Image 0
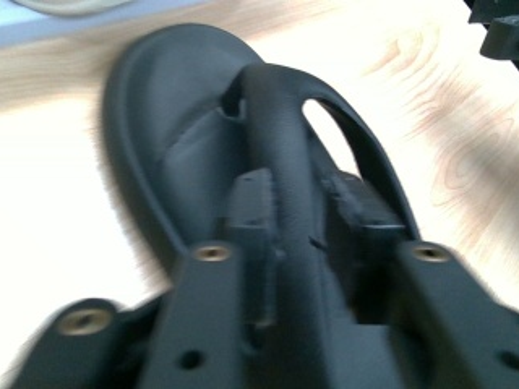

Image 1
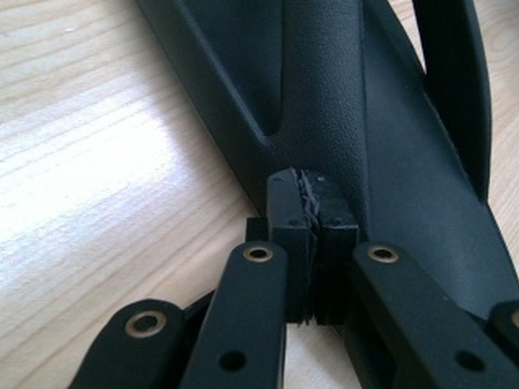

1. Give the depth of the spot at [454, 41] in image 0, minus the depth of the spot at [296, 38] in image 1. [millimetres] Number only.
292
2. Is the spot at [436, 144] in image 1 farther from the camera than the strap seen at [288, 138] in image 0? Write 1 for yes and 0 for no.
1
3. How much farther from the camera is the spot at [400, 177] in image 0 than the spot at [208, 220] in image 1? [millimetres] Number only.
135
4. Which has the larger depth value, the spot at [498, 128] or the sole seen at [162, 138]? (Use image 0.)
spot at [498, 128]
